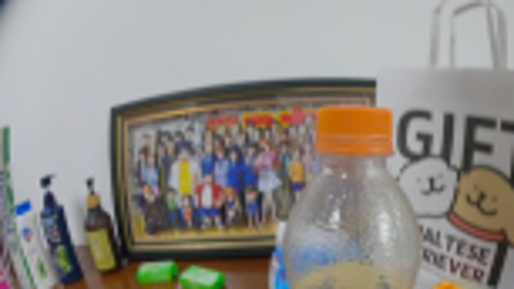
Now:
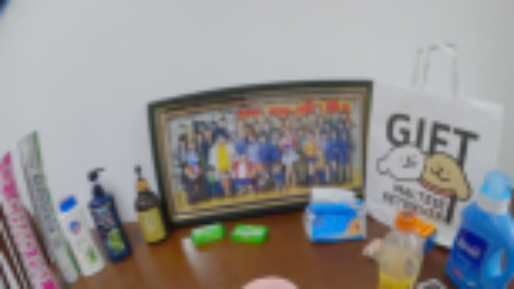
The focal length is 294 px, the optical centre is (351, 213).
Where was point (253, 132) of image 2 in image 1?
[223, 147]
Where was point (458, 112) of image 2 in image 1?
[507, 94]
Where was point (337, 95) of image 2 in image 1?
[335, 99]
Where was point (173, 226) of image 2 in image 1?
[128, 257]
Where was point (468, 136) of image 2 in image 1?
out of view
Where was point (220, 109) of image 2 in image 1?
[187, 116]
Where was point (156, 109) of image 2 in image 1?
[119, 114]
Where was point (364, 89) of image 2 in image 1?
[374, 91]
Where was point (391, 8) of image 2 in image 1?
out of view
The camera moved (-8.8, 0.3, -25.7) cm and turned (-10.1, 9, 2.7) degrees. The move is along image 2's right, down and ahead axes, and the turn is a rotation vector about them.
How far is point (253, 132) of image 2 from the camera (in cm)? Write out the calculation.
In image 1: (223, 147)
Lens distortion: too large to triangulate
Depth by eye ≈ 72.2 cm
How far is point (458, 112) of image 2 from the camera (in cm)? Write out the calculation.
In image 1: (507, 94)
Lens distortion: too large to triangulate
Depth by eye ≈ 54.9 cm
